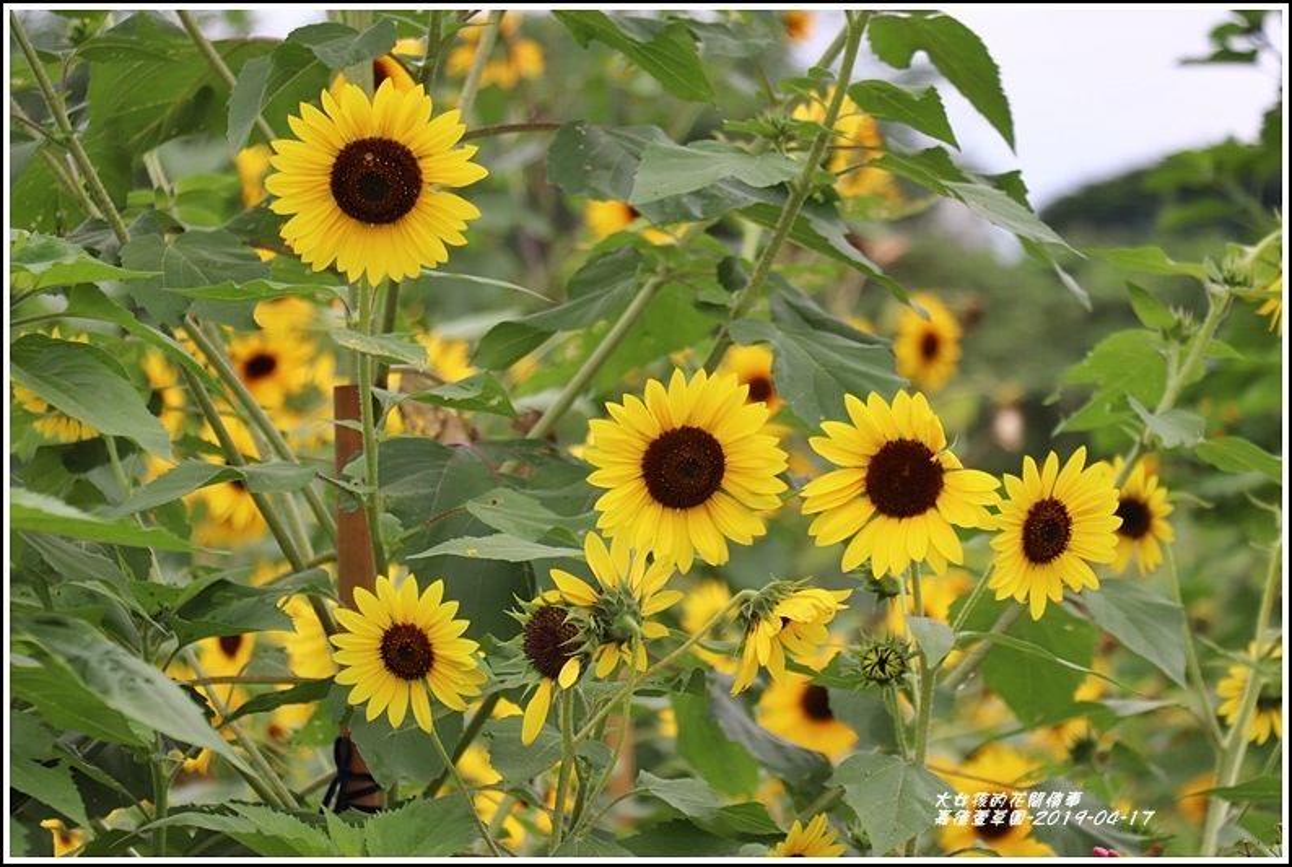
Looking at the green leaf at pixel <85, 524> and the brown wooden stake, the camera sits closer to the green leaf.
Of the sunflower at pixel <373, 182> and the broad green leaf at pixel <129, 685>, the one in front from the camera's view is the broad green leaf.
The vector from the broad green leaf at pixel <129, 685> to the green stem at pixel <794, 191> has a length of 0.55 m.
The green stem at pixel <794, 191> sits 1.41 m from the camera.
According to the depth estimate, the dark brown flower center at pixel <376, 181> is 1.27 m from the camera.
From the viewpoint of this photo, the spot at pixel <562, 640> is 1.20 m away.
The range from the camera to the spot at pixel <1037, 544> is 1.30 m.
